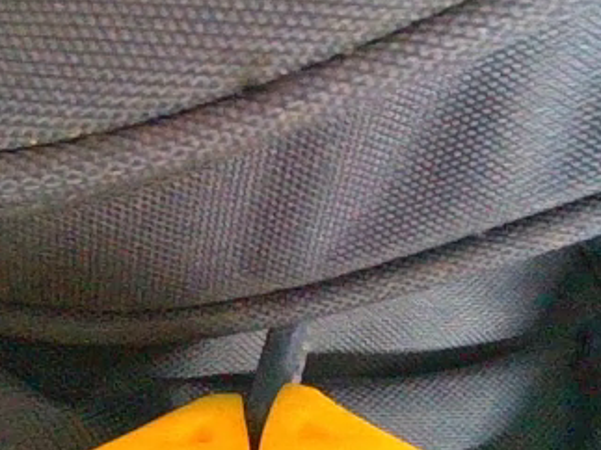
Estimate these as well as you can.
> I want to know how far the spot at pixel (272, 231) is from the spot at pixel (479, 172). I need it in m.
It comes to 0.029 metres.
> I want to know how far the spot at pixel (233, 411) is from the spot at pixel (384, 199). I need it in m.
It comes to 0.035 metres.
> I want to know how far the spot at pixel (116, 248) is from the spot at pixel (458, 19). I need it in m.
It comes to 0.054 metres.
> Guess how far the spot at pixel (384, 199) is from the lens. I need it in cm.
About 10.2 centimetres from the camera.
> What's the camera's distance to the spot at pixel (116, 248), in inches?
Depth: 4.0 inches.
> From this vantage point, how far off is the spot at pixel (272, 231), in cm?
Depth: 10.3 centimetres.
